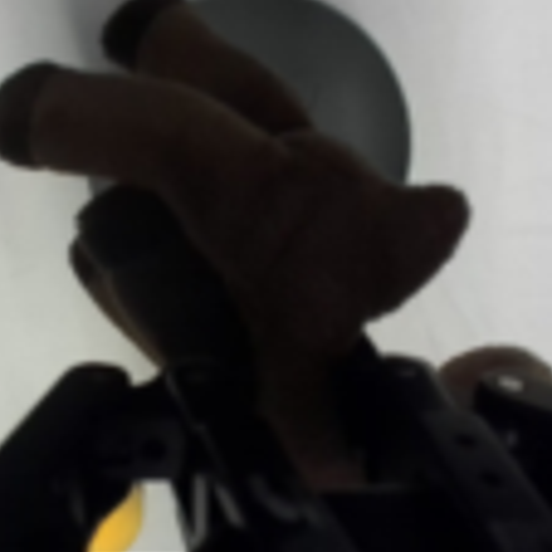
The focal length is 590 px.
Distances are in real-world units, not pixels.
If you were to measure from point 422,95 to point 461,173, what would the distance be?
0.059 metres

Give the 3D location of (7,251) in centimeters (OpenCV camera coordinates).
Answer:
(-17.4, -1.6, 36.3)

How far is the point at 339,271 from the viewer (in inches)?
5.02

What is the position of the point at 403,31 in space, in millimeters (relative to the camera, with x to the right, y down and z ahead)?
(77, -152, 375)

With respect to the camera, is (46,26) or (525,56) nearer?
(46,26)

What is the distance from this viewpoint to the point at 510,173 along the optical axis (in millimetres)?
417

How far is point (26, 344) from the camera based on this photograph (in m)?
0.383

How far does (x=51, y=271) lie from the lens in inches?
14.65

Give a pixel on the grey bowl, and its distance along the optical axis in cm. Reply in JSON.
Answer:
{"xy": [339, 80], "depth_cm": 34.1}

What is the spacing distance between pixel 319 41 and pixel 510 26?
0.138m

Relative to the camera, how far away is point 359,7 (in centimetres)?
36.5

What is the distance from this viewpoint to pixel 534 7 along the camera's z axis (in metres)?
0.388

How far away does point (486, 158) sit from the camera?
1.346ft

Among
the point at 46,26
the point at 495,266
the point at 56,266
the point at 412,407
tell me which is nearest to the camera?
the point at 412,407

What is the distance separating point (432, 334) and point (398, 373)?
33.4 centimetres

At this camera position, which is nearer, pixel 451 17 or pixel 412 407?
pixel 412 407

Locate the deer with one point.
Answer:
(232, 178)

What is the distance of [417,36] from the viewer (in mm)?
378

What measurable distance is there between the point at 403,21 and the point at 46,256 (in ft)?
0.881
